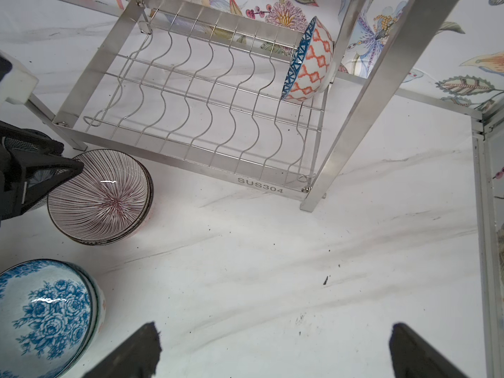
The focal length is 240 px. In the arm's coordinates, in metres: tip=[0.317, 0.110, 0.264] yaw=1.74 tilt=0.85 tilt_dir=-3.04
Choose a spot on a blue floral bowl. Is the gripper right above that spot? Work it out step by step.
Blue floral bowl: at (25, 331)
Spot straight below the gripper: (255, 312)
Offset right in the image: about -0.265 m
Offset up in the image: about -0.016 m
Image right, in the arm's axes = (cos(yaw), sin(yaw)) = (cos(1.74), sin(1.74)) = (-0.168, 0.986)
Image up, in the arm's axes = (-sin(yaw), cos(yaw)) = (-0.986, -0.168)
Move = offset right * image right + offset up * image up = -0.265 * (-0.168, 0.986) + (-0.016) * (-0.986, -0.168) = (0.060, -0.259) m
New position = tip + move = (0.317, 0.110) + (0.060, -0.259) = (0.377, -0.149) m
Length of the move = sqrt(0.060^2 + (-0.259)^2) = 0.266 m
Lined up (within 0.02 m)? 0.266 >= 0.02, so no
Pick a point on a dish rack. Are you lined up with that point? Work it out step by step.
Dish rack: at (173, 98)
Spot straight below the gripper: (255, 312)
Offset right in the image: about -0.155 m
Offset up in the image: about 0.335 m
Image right, in the arm's axes = (cos(yaw), sin(yaw)) = (cos(1.74), sin(1.74)) = (-0.168, 0.986)
Image up, in the arm's axes = (-sin(yaw), cos(yaw)) = (-0.986, -0.168)
Move = offset right * image right + offset up * image up = -0.155 * (-0.168, 0.986) + 0.335 * (-0.986, -0.168) = (-0.304, -0.209) m
New position = tip + move = (0.317, 0.110) + (-0.304, -0.209) = (0.013, -0.099) m
Length of the move = sqrt((-0.304)^2 + (-0.209)^2) = 0.369 m
Lined up (within 0.02 m)? 0.369 >= 0.02, so no
